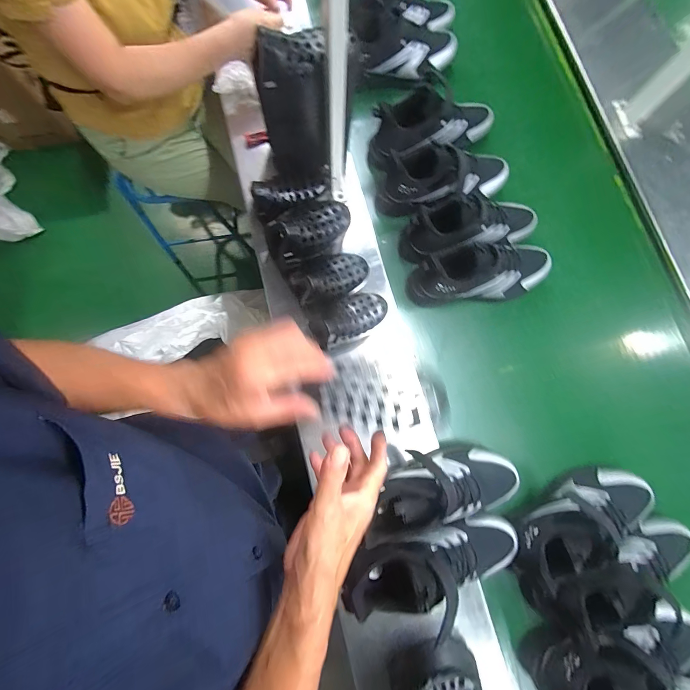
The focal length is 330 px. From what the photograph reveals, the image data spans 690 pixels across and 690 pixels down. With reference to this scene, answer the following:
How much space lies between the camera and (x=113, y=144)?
0.757 m

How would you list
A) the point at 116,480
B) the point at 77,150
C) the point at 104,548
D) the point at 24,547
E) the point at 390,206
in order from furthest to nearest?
the point at 77,150 → the point at 390,206 → the point at 116,480 → the point at 104,548 → the point at 24,547

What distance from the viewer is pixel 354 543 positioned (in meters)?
0.300

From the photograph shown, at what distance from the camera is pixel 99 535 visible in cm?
19.7

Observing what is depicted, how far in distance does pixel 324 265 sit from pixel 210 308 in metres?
0.500

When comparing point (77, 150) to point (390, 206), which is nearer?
point (390, 206)

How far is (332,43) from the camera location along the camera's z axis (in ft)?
1.339

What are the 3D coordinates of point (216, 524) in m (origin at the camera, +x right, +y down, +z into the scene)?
(-0.117, 0.163, 0.296)

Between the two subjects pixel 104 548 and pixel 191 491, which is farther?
pixel 191 491

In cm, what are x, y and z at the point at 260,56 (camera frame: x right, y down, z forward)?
(-11.0, -37.2, 42.1)

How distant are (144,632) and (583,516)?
1.897ft

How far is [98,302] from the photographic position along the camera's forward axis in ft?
5.126

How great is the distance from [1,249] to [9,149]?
461 mm

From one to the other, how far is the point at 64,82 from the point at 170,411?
2.499 ft

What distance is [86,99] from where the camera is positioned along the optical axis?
2.248ft

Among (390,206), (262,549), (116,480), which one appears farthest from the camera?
(390,206)

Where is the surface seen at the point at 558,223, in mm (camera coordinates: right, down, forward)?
(449, -255, 686)

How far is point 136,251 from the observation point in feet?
5.026

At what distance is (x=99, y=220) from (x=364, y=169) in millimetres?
1351

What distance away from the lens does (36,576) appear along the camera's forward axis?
16.2 centimetres

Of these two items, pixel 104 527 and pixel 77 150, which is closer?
pixel 104 527

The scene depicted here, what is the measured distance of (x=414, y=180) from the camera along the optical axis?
60.2 cm

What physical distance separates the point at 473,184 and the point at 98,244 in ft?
5.329
